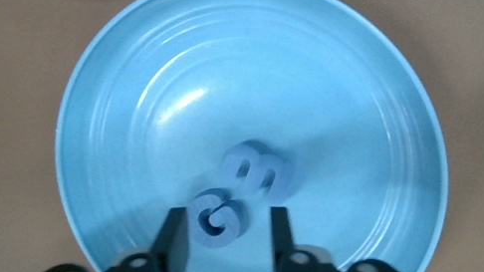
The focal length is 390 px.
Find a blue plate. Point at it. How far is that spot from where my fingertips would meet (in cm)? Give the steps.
Where the fingertips would meet: at (227, 225), depth ≈ 16.4 cm
Blue plate: at (82, 104), depth ≈ 20.8 cm
Forward = object depth - fingertip depth = 20.8 - 16.4 = 4.4 cm
Right of the fingertips ≈ -8.2 cm
Down from the fingertips ≈ -5.0 cm
Straight-line distance = √(forward² + right² + down²) = √(4.4² + (-8.2)² + (-5.0)²) = 10.6 cm
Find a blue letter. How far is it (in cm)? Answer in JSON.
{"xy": [221, 214], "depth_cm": 20.7}
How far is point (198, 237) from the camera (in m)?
0.21
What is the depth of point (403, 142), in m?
0.19
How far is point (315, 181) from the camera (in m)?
0.21
